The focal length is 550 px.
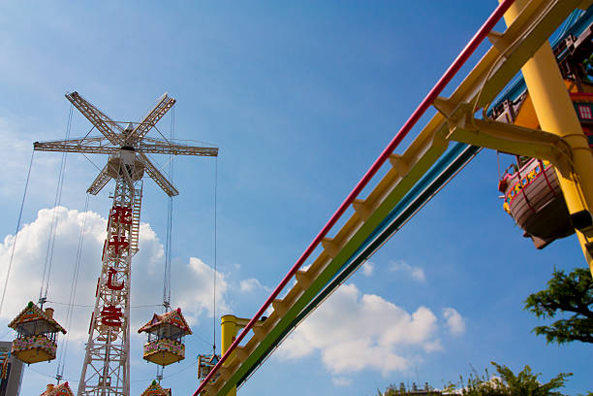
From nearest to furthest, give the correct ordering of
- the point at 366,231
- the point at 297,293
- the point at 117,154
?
the point at 366,231
the point at 297,293
the point at 117,154

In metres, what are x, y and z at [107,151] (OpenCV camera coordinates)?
(-13.75, -3.34, 39.94)

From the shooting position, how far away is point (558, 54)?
44.9 feet

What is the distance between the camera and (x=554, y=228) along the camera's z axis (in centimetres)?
1125

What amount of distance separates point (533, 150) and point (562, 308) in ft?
38.0

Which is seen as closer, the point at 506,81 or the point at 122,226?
the point at 506,81

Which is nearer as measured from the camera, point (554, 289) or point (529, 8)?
point (529, 8)

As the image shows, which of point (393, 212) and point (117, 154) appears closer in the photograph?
point (393, 212)

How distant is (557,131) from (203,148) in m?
35.5

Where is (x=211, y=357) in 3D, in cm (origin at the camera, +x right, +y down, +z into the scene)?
(-308, 579, 2000)

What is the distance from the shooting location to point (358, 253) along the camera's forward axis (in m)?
12.4

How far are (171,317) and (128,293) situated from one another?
14.7ft

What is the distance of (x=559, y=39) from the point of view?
1345cm

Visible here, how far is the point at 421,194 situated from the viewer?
37.4 ft

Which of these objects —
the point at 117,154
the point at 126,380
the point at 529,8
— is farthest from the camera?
the point at 117,154

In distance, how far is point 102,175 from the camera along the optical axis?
41594 millimetres

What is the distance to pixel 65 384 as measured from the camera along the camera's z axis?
99.6 ft

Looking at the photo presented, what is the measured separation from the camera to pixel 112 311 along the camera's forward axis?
3447 cm

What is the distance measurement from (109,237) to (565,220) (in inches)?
1240

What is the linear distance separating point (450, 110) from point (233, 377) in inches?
391

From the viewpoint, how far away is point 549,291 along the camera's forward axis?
18.5 metres

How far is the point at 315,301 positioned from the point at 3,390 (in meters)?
55.4

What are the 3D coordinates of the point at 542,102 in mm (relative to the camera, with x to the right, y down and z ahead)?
(4276, -1662, 9578)
